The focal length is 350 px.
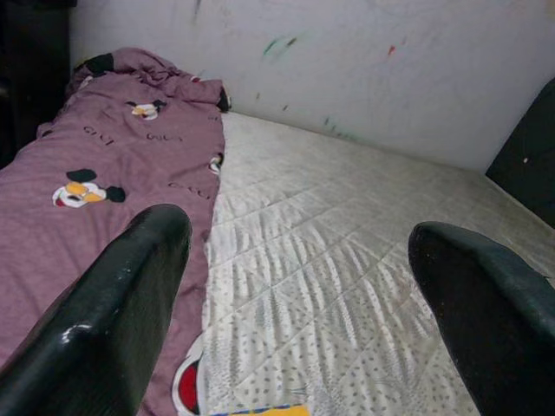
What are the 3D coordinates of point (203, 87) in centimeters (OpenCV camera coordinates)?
(-26.0, -41.4, 121.8)

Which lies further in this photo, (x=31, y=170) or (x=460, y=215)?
(x=460, y=215)

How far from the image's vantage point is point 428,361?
1.941ft

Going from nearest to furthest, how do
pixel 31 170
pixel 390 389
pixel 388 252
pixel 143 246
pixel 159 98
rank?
pixel 143 246 < pixel 390 389 < pixel 31 170 < pixel 388 252 < pixel 159 98

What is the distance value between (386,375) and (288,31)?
1.147 metres

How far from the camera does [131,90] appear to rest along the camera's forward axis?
108.0 centimetres

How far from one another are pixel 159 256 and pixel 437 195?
134.2cm

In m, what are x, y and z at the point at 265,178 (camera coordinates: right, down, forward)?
(-0.035, -0.079, 0.972)

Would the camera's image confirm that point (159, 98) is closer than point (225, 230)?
No

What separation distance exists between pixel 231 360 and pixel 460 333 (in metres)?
0.458

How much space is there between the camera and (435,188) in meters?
1.334

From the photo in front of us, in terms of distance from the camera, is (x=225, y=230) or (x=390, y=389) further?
(x=225, y=230)

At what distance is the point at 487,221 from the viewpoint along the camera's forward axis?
1216 mm

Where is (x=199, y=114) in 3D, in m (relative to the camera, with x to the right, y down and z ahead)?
(-0.250, -0.295, 1.122)

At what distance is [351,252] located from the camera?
2.615 feet

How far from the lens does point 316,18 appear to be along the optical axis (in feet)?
4.085

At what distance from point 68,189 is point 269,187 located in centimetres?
45.9

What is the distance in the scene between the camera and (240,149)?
42.67 inches

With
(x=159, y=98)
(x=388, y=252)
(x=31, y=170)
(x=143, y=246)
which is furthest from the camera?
(x=159, y=98)

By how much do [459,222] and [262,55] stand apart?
89.5 cm

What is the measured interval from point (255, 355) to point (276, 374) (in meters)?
0.039

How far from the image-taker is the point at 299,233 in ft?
2.618

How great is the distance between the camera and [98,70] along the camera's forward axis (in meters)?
1.142
